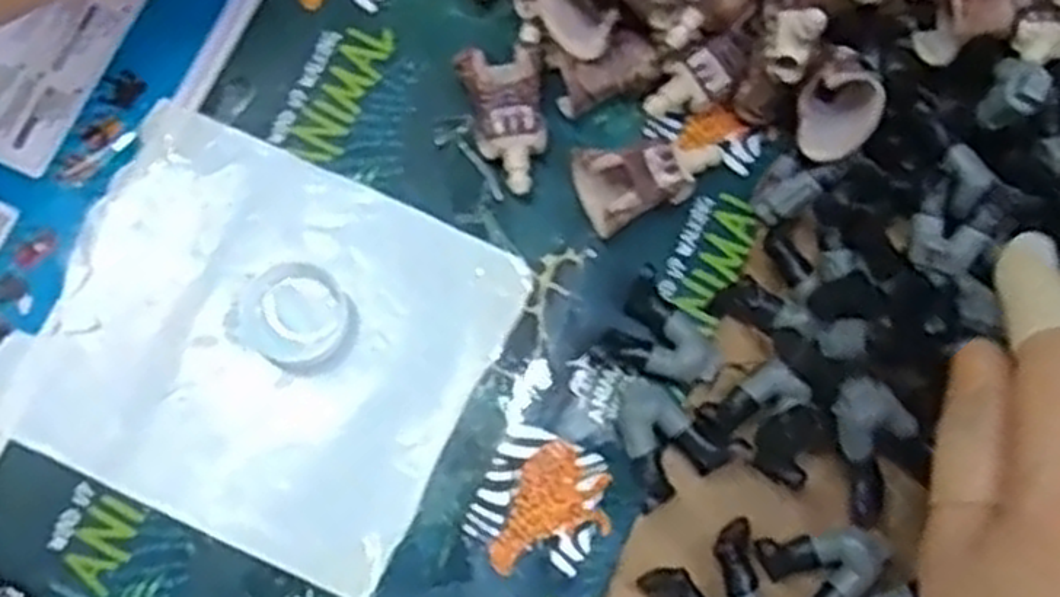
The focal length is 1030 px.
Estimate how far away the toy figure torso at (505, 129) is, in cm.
34.7
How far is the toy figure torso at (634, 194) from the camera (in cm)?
34.3
